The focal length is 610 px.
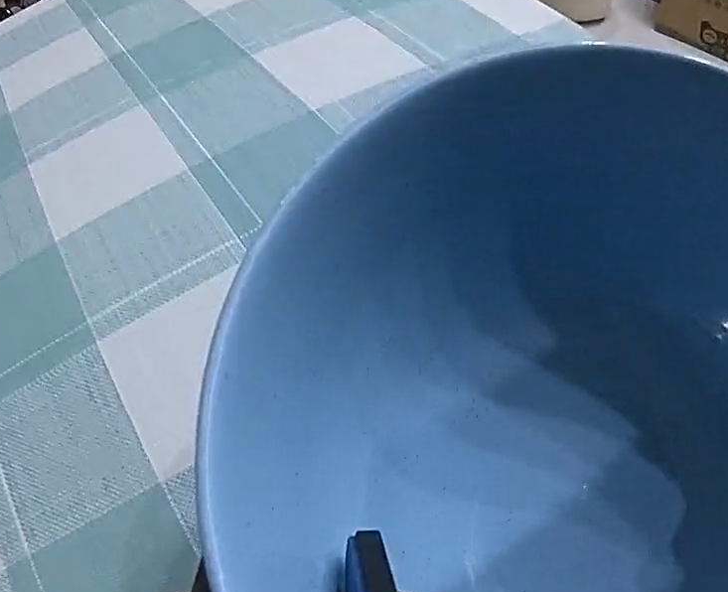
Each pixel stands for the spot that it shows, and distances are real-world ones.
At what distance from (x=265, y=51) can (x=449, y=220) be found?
0.257m

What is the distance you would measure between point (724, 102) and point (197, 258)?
21.4cm

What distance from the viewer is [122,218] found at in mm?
280

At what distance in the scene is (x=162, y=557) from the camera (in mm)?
189

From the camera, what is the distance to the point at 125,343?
0.786 ft

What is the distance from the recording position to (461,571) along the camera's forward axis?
0.490 feet

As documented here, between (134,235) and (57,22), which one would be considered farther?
(57,22)

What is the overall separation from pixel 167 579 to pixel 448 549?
0.101 m

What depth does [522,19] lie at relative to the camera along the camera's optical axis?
372 mm

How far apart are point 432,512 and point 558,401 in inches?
1.98

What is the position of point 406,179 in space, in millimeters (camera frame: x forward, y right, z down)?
(141, 10, -27)

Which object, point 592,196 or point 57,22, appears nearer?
point 592,196

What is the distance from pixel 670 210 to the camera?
0.153 m

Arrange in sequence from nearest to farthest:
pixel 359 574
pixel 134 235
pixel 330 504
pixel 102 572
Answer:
pixel 359 574, pixel 330 504, pixel 102 572, pixel 134 235

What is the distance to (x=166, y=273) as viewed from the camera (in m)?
0.259

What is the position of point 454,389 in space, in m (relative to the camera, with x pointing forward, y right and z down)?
(0.166, 0.025, 0.025)

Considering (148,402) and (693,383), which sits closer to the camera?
(693,383)

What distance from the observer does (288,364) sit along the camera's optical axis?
125 mm

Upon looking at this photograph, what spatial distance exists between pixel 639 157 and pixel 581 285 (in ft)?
0.138

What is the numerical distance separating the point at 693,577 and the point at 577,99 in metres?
0.136

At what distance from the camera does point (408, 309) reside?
6.11 inches

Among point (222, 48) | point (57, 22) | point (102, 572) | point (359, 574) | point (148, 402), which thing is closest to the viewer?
point (359, 574)

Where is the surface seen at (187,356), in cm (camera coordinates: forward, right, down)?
(23.4, -7.0, 2.3)
